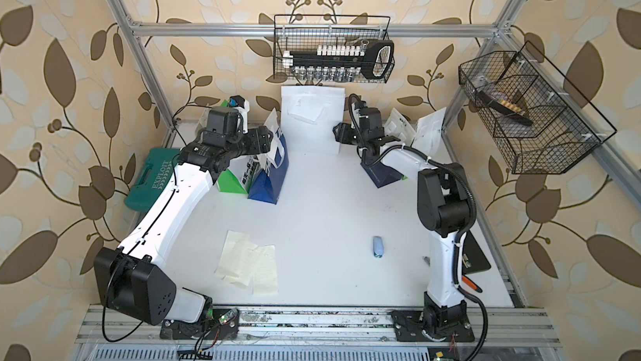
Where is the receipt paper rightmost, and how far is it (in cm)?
(364, 272), 84.4 cm
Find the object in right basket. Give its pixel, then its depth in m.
(510, 108), 0.764 m
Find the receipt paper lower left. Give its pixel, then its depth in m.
(265, 266), 0.859 m
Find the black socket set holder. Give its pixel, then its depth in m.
(372, 59), 0.851 m
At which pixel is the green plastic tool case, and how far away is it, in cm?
(155, 158), 105.0 cm
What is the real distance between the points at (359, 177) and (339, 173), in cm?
7.4
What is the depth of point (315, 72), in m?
0.896
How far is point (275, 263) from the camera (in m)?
0.862
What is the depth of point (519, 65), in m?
0.818
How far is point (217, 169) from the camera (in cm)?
55.5
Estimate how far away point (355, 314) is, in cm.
78.0
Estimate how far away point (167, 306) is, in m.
0.465
